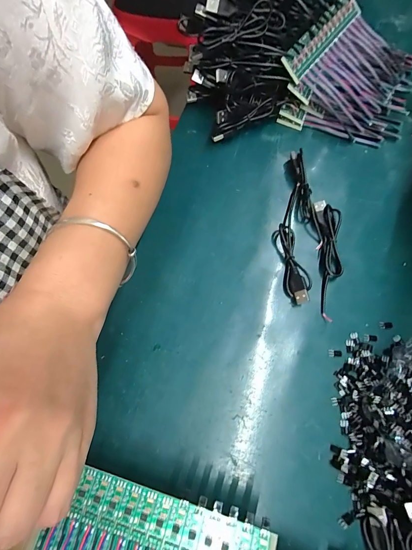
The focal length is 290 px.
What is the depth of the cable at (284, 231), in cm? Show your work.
Opposite edges: (290, 154), (298, 306)
Actual size ≈ 16.6 cm
Size in pixels = √((298 − 290)² + (306 − 154)²) = 152 px
Depth = focal length × actual size / size in pixels = 290 × 16.6 / 152 = 31.7 cm
